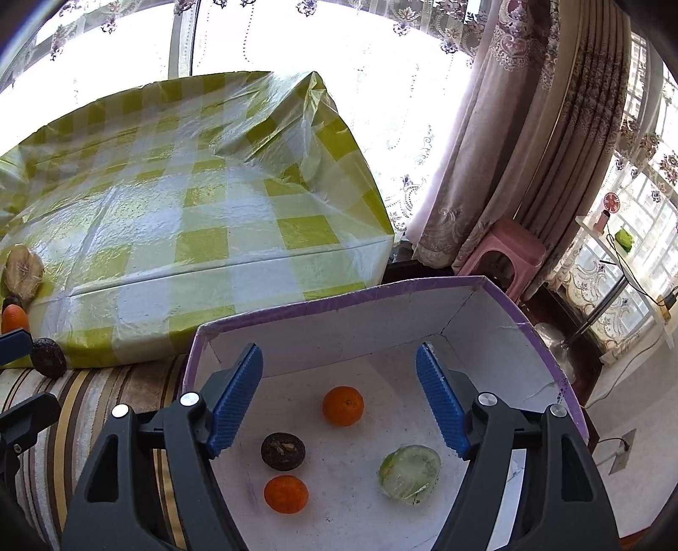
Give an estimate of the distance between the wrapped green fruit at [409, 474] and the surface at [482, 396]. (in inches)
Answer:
7.0 inches
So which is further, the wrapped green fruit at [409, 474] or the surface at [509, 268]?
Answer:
the surface at [509, 268]
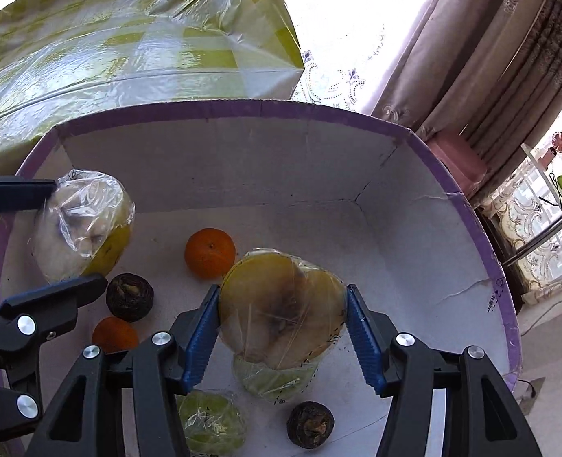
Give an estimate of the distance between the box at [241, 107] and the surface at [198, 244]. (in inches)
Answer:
4.1 inches
